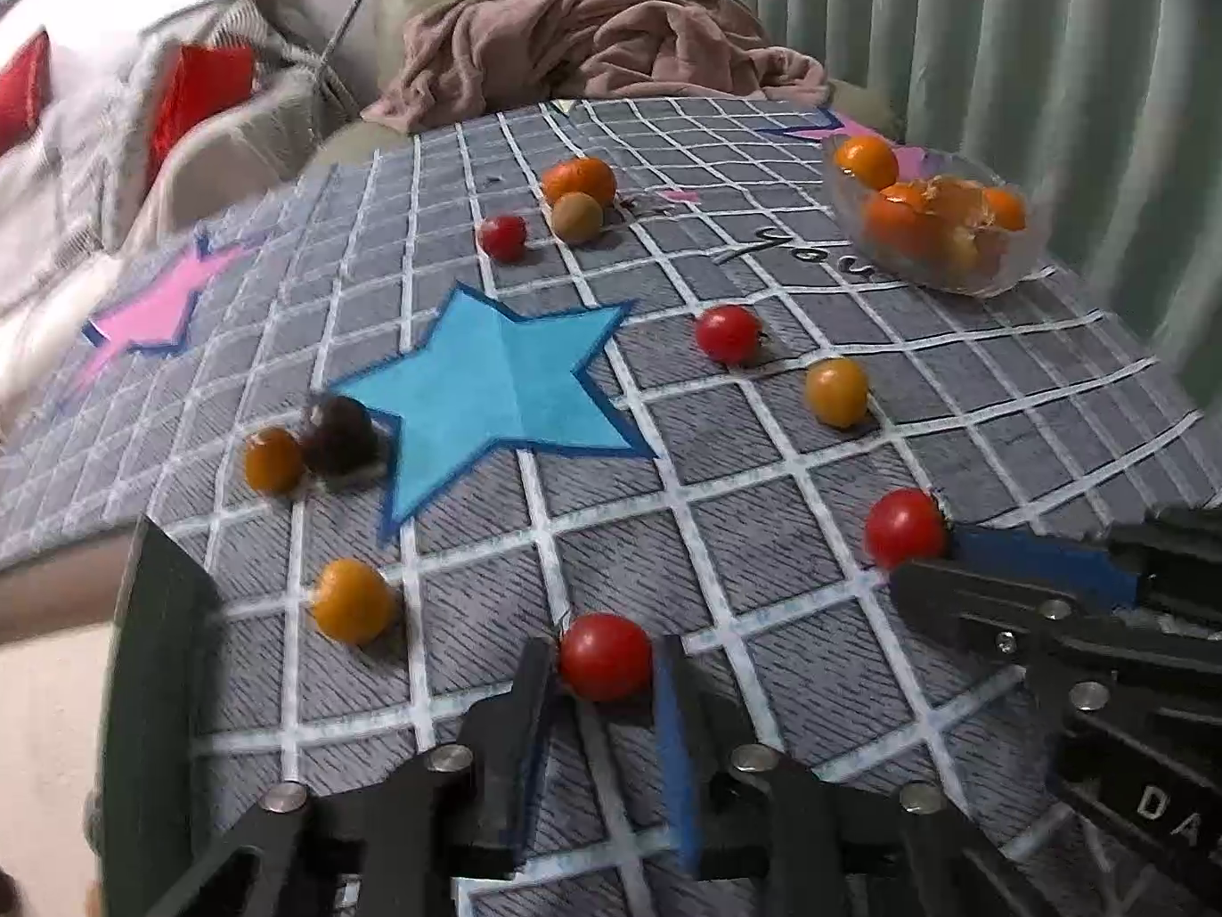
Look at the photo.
* **range to the grey checked tablecloth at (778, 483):** 15.7 cm
* **range to the dark-walled box:** 11.9 cm
* **range to the red cherry tomato:** 11.5 cm
* **range to the dark plum:** 16.3 cm
* **range to the brown fruit:** 23.6 cm
* **object width the red cherry tomato:** 2.0 cm
